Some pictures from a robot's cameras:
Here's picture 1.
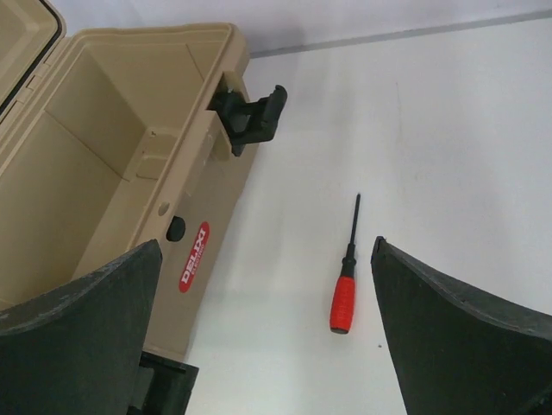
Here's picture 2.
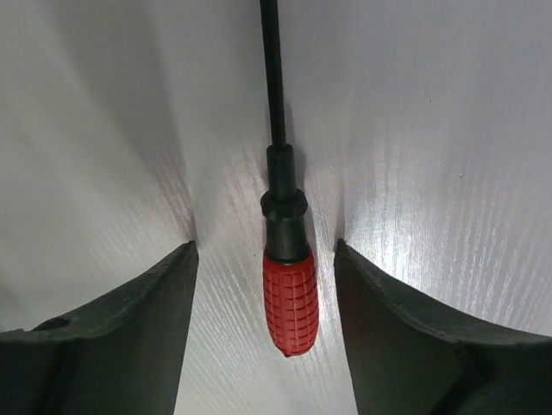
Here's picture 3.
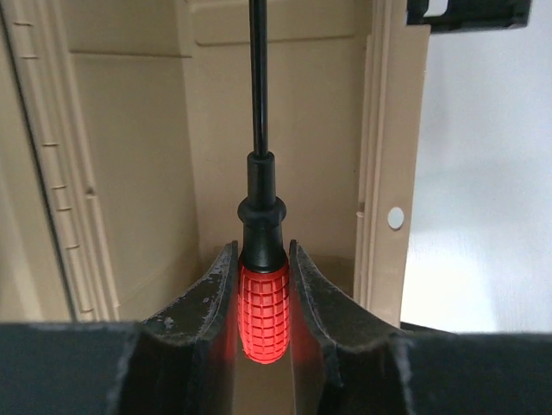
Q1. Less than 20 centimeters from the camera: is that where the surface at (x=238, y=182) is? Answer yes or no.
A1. No.

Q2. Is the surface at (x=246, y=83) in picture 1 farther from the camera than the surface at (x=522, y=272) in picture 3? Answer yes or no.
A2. Yes.

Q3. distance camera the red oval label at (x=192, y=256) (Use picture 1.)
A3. About 38.7 centimeters.

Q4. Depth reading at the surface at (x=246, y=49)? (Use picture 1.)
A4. About 37.7 centimeters.

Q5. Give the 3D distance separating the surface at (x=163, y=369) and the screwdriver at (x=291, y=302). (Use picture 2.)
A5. About 5.7 centimeters.

